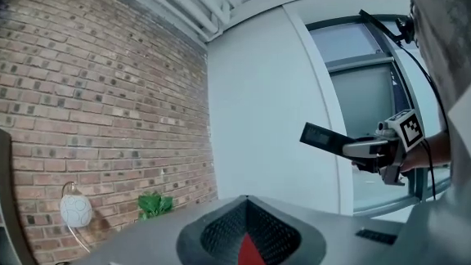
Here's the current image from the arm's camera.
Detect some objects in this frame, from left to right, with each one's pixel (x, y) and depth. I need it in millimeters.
green plant: [153, 204]; 517 mm
black rectangular object: [326, 140]; 248 mm

